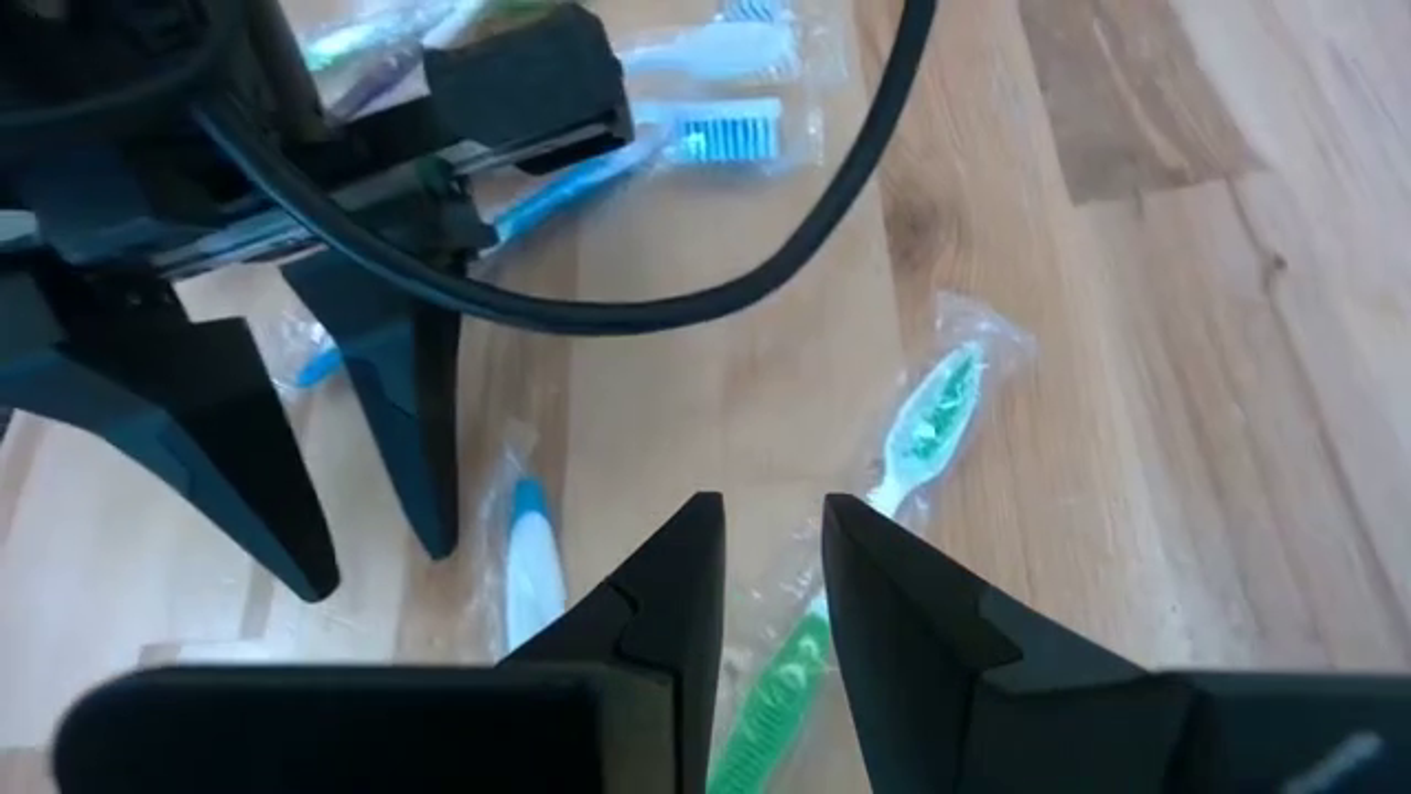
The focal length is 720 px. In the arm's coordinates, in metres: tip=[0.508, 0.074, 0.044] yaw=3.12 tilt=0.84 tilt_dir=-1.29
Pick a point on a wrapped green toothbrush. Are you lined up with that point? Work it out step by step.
Wrapped green toothbrush: pixel (924, 431)
Spot straight below the gripper: (829, 582)
Offset right in the image ≈ 0.023 m
Offset up in the image ≈ 0.029 m
Image right, in the arm's axes = (cos(yaw), sin(yaw)) = (cos(3.12), sin(3.12)) = (-1.000, 0.022)
Image up, in the arm's axes = (-sin(yaw), cos(yaw)) = (-0.022, -1.000)
Move = offset right * image right + offset up * image up = 0.023 * (-1.000, 0.022) + 0.029 * (-0.022, -1.000) = (-0.024, -0.028) m
New position = tip + move = (0.508, 0.074) + (-0.024, -0.028) = (0.484, 0.046) m
Distance to move = sqrt((-0.024)^2 + (-0.028)^2) = 0.037 m
Lined up (within 0.02 m)? 0.037 >= 0.02, so no
